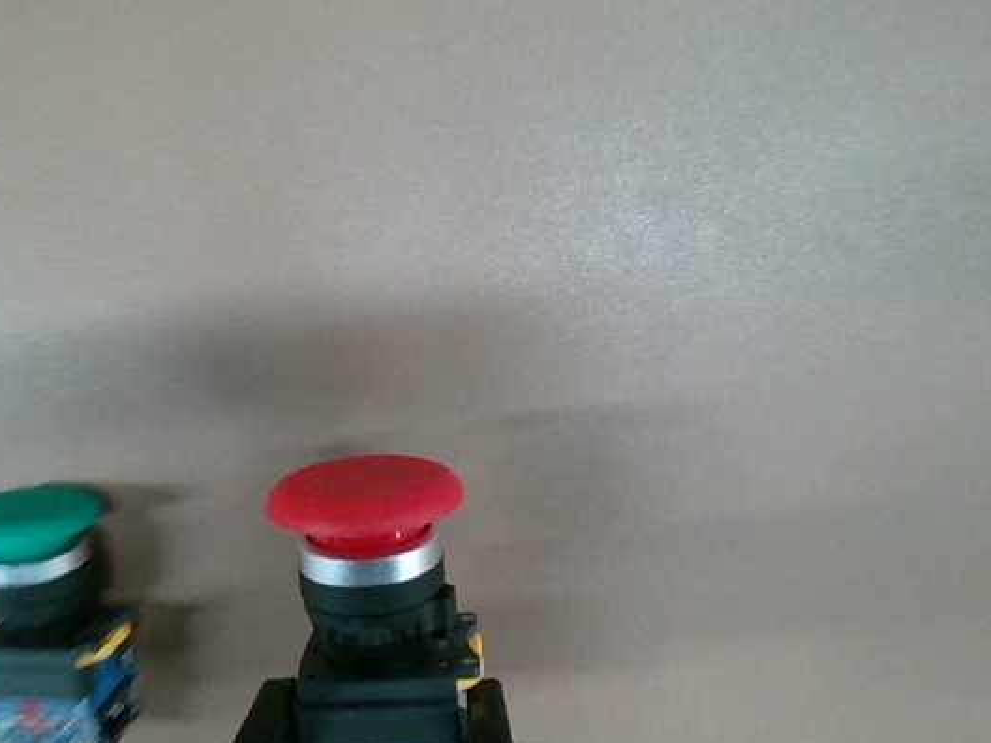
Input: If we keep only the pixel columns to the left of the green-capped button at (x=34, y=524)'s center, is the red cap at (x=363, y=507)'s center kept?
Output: no
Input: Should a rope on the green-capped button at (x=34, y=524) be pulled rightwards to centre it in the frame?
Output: yes
